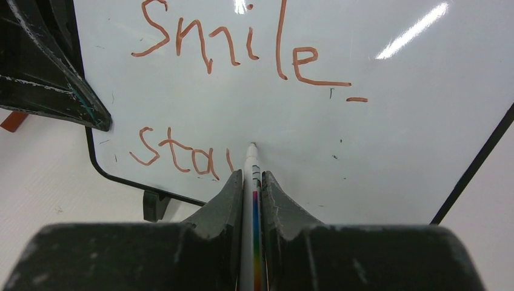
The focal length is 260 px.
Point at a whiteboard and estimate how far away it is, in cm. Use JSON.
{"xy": [368, 160], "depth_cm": 18.3}
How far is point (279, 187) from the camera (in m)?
0.11
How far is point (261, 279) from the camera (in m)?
0.08
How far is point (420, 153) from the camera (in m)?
0.17
